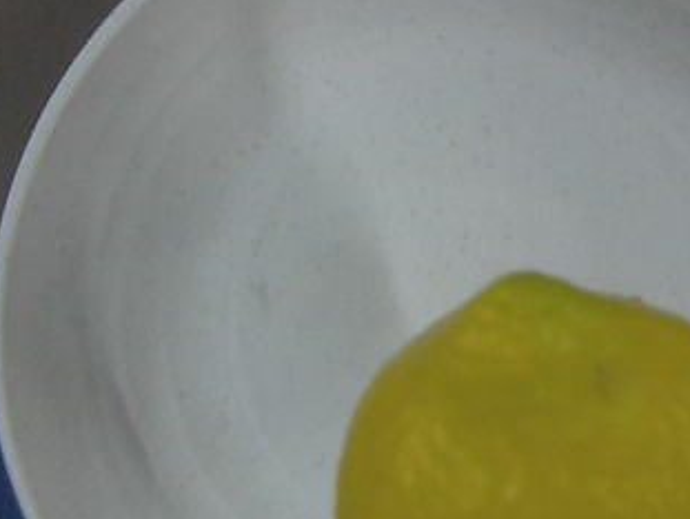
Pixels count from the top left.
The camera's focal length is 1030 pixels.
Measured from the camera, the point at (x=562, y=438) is 0.13 m away.
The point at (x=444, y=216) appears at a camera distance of 0.22 m.
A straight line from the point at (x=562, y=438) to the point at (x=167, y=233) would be 0.12 m long.
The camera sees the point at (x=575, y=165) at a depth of 0.21 m.
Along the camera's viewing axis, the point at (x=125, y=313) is 0.22 m out.
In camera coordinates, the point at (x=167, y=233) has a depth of 0.22 m.
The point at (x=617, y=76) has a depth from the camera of 0.21 m.
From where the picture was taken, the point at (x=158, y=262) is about 0.22 m away.
